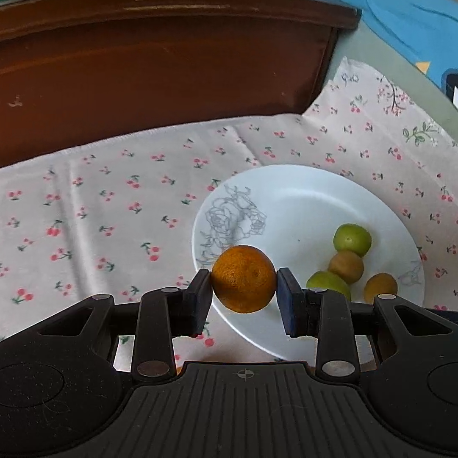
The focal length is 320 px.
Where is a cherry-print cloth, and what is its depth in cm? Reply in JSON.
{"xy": [9, 246], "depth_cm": 21.2}
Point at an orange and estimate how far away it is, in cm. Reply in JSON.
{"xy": [242, 275], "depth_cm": 14.6}
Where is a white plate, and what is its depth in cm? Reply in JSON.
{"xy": [287, 212], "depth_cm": 29.5}
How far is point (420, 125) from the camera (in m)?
0.309
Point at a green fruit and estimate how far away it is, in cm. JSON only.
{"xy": [351, 237], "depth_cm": 25.1}
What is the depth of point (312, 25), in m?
0.342
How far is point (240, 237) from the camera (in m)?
0.264
